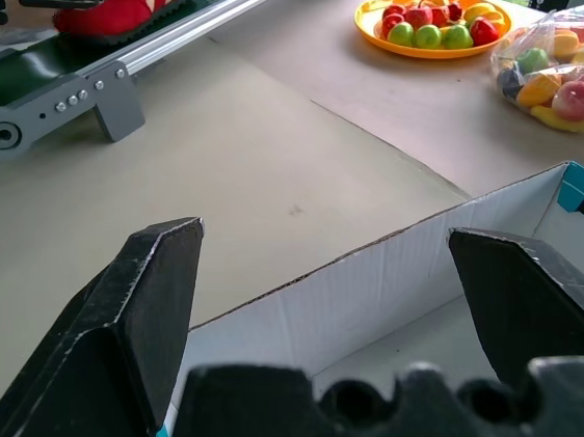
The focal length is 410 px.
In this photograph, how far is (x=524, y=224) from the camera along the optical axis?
0.23 metres

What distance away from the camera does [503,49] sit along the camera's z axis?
40.5 cm

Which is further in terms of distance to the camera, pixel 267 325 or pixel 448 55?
pixel 448 55

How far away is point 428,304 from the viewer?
0.817 feet

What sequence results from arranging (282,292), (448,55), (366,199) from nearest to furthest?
(282,292) < (366,199) < (448,55)

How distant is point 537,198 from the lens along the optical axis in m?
0.22

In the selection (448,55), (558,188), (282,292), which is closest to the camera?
(282,292)

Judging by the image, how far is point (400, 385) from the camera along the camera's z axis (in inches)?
2.02

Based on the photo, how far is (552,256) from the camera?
71 mm

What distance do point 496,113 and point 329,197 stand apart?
20.6 cm

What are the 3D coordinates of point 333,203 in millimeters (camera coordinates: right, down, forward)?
(32, -11, 321)

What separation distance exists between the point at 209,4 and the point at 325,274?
40.3cm

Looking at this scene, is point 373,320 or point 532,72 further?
point 532,72

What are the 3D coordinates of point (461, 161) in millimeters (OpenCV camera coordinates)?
(146, -49, 348)

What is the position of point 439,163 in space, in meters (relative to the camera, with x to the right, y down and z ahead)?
(0.126, -0.047, 0.347)

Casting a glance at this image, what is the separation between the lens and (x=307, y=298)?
18.8 centimetres

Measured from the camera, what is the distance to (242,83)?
1.486 ft

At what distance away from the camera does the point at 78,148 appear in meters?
0.38

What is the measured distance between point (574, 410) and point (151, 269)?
0.06 m

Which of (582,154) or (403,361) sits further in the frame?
(582,154)

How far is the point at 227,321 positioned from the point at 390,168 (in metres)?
0.22

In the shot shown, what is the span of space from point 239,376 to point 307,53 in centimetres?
50.4

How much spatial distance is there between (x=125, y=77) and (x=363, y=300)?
1.017 ft
